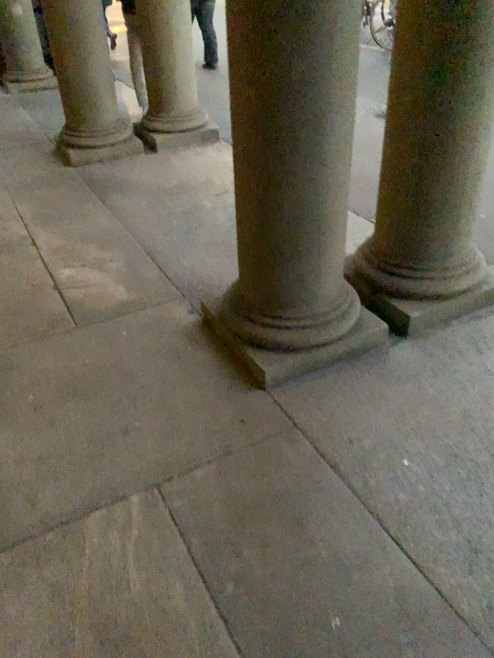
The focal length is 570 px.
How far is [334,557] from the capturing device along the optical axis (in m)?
1.53

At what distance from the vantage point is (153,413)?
6.61ft

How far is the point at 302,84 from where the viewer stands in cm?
168

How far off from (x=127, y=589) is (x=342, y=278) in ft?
4.66

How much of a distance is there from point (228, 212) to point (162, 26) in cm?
191

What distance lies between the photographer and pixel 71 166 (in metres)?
4.27

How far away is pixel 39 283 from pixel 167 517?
1.61 m

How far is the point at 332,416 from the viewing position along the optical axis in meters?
1.98

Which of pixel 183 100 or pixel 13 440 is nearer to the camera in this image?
pixel 13 440

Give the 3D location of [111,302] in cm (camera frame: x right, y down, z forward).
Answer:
(-64, -12, 264)

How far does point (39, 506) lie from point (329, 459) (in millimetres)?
902

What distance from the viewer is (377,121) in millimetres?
2216

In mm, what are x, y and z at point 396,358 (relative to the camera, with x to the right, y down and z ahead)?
(591, 116, 2252)

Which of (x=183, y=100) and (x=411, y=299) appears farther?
(x=183, y=100)

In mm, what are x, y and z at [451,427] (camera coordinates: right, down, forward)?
(695, 333, 1928)

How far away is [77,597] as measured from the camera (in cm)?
146

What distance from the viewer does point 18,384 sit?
2175 millimetres

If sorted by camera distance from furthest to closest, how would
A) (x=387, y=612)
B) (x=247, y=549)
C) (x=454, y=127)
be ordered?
(x=454, y=127) → (x=247, y=549) → (x=387, y=612)

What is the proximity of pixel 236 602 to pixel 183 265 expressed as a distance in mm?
1833

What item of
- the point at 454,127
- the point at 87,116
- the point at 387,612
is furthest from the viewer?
the point at 87,116

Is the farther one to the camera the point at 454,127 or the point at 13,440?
the point at 454,127

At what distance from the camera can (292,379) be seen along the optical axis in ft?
7.03

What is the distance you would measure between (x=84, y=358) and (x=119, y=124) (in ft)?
9.08
